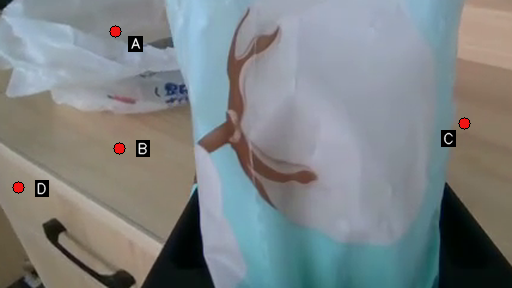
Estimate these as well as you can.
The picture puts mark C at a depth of 16.6 inches.
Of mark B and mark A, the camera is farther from mark A.
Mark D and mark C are 19.1 inches apart.
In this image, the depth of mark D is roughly 16.5 inches.
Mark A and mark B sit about 8.9 inches from each other.
